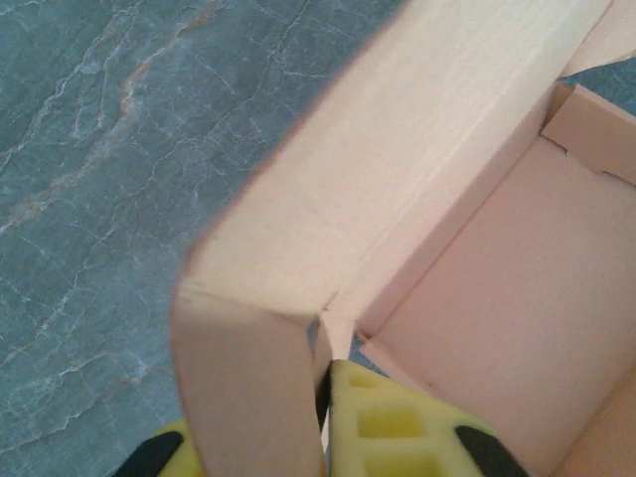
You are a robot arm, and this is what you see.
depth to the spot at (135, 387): 19cm
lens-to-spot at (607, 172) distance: 20cm
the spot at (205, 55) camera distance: 21cm
